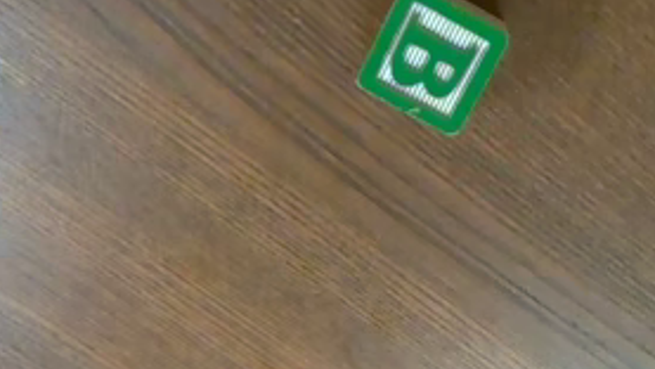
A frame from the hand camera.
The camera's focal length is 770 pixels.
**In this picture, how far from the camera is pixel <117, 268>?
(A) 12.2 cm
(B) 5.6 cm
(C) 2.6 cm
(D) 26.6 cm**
D

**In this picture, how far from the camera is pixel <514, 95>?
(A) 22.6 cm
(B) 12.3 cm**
A

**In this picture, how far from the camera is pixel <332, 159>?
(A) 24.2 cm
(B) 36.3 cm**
A

